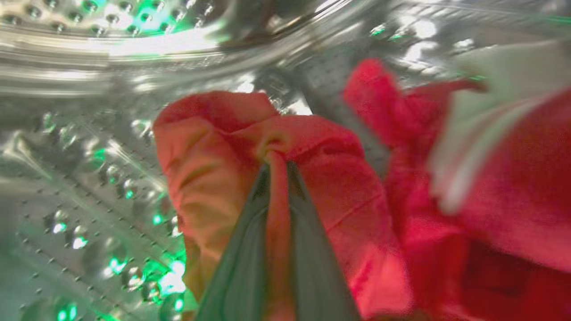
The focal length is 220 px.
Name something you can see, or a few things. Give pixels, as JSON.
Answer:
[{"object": "red-and-white garment", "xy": [489, 91]}]

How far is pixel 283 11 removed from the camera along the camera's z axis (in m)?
0.22

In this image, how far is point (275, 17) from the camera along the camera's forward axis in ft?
0.74

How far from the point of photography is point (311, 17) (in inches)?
9.02

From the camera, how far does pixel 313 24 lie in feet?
0.76

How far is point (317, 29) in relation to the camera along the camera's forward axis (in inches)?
9.17
